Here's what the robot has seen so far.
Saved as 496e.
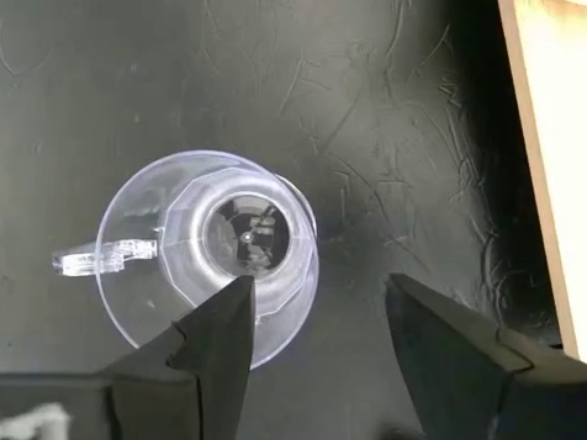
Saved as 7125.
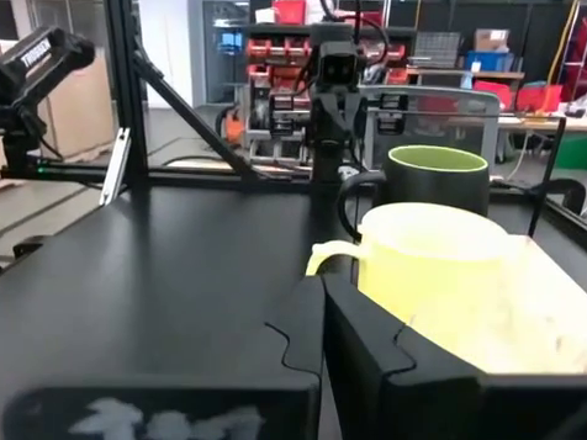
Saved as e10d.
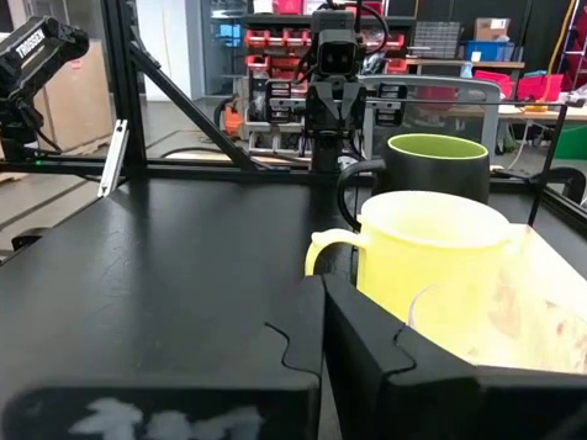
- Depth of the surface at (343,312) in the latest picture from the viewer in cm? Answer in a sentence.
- Looking through the camera, the surface at (343,312) in the latest picture is about 8.1 cm away.
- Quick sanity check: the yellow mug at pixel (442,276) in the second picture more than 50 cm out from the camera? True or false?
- False.
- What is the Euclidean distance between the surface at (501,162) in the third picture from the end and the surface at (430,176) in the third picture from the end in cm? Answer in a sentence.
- As the crow flies, the surface at (501,162) in the third picture from the end to the surface at (430,176) in the third picture from the end is 3.2 cm.
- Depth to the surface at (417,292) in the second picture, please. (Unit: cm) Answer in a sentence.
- Along the camera's viewing axis, the surface at (417,292) in the second picture is 20.7 cm out.
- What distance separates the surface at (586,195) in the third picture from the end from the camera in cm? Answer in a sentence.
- The surface at (586,195) in the third picture from the end sits 14.2 cm from the camera.
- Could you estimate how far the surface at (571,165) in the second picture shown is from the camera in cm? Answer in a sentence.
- The surface at (571,165) in the second picture shown appears at a camera distance of 362.5 cm.
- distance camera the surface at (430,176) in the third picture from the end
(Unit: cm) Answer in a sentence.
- In camera coordinates, the surface at (430,176) in the third picture from the end has a depth of 18.8 cm.
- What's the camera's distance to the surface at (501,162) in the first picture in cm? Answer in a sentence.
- The camera is separated from the surface at (501,162) in the first picture by 18.4 cm.
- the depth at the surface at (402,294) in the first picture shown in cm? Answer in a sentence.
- The camera is separated from the surface at (402,294) in the first picture shown by 9.3 cm.
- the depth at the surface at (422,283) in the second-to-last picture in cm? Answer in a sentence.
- Judging by eye, the surface at (422,283) in the second-to-last picture is 20.3 cm from the camera.
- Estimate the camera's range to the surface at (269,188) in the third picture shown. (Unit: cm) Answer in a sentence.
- The surface at (269,188) in the third picture shown has a depth from the camera of 66.7 cm.
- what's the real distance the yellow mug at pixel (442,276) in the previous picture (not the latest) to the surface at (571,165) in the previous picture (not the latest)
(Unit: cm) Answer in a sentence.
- As the crow flies, the yellow mug at pixel (442,276) in the previous picture (not the latest) to the surface at (571,165) in the previous picture (not the latest) is 422.4 cm.
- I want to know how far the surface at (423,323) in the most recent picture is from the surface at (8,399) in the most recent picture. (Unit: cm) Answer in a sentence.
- The distance of the surface at (423,323) in the most recent picture from the surface at (8,399) in the most recent picture is about 27.1 cm.
